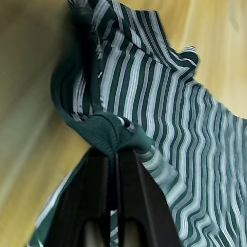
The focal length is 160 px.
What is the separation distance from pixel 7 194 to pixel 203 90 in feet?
1.054

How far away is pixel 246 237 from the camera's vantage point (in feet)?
0.880

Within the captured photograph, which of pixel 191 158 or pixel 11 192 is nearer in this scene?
pixel 11 192

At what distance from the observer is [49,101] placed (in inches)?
6.03

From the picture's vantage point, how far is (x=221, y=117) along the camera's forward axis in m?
0.318

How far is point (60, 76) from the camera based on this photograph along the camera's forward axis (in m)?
0.161

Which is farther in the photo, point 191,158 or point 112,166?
point 191,158

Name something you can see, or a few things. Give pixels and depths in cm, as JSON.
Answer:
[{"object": "ribbed collar", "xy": [106, 134], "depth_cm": 8.3}]

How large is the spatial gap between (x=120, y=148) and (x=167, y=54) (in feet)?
0.762

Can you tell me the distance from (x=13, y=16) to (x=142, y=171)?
19.3 cm

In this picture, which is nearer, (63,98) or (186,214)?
(63,98)

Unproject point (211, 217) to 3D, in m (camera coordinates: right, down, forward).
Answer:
(0.128, 0.138, 0.228)

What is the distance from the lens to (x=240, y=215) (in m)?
0.273

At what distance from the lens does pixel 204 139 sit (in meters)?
0.270

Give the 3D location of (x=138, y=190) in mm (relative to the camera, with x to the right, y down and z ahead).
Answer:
(6, 26, 60)

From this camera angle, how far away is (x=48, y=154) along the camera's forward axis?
5.56 inches

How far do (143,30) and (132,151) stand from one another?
0.223 m

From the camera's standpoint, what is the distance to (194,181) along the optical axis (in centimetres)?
23.0
